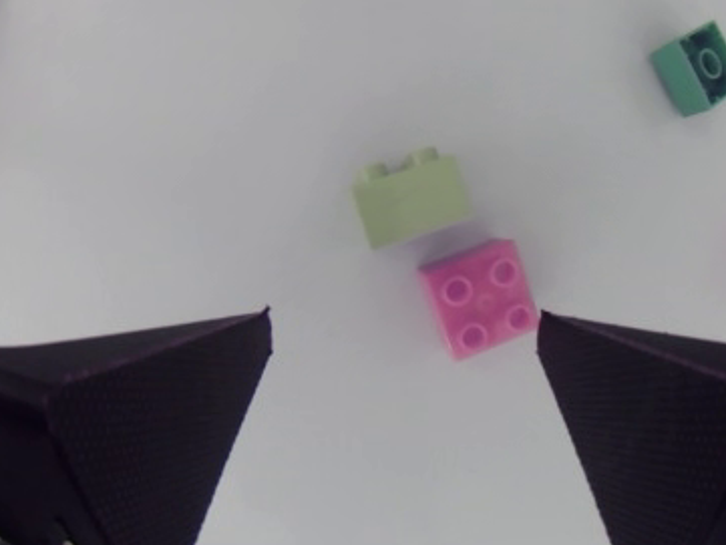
Find the depth of the green brick @ <413, 198>. Measure in cm.
Answer:
Depth: 12.9 cm.
would the green brick @ <413, 198> be more than 5 cm across
Answer:
no
Please tell me how long the green brick @ <413, 198> is. Measure in cm.
Answer:
Around 3.1 cm, longest side.
